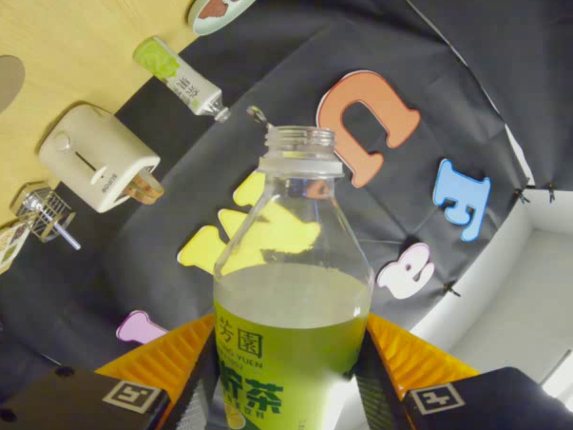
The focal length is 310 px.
Query: how far apart pixel column 539, row 302 and pixel column 250, row 182
Report lengths in m. Use a full sentence.
Result: The distance from pixel column 539, row 302 to pixel column 250, row 182 is 1.474 m.
Query: Estimate how far from the lens pixel column 296, row 54 is. Report lengths in m. Use a full sentence.
Result: The picture puts pixel column 296, row 54 at a depth of 0.708 m.
Query: How far does the camera sit from the green label near column 292, row 378? Report lengths in m. Use a full sentence. Don't guess: give "can't see it" if it isn't shown.
Result: The green label near column 292, row 378 sits 0.097 m from the camera.
